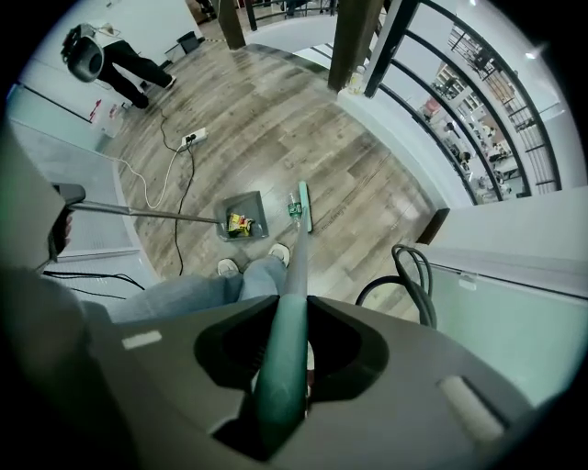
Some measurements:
Compute the depth of point <339, 169> in camera coordinates. Report lengths in m. -> 0.726
Say the depth of point <268, 111>. Report lengths in m. -> 0.746
Checking: how far is point <361, 184> from my camera right now? Report lengths in m. -> 0.721
In this photo, does point <284, 236> lie less than 0.4 m from the point the shot was taken from? Reply YES or NO. -> NO
From where this photo was taken, how far away is point <415, 235>? Report lengths in m. -> 0.704
Point <328, 118> is how far from the camera? Report lengths in m. -> 0.731
What's the camera depth reading for point <358, 246>? Report lengths in m. -> 0.717
